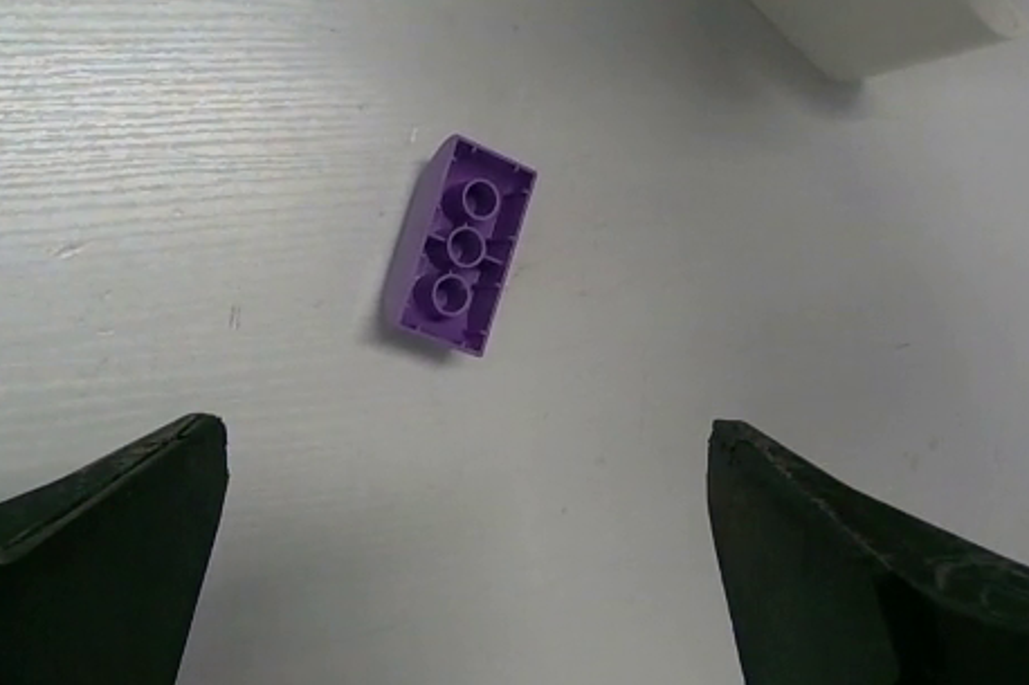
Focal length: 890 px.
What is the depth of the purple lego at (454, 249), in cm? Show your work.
Physical span ≈ 6.3 cm
Endpoints: (428, 338), (485, 149)
Apparent span = √((485 − 428)² + (338 − 149)²) = 197 px
Depth = focal length × physical span ÷ apparent span = 890 × 6.3 ÷ 197 = 28.5 cm
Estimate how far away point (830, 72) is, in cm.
37.4
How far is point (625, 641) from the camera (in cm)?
33.8
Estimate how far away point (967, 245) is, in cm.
42.1
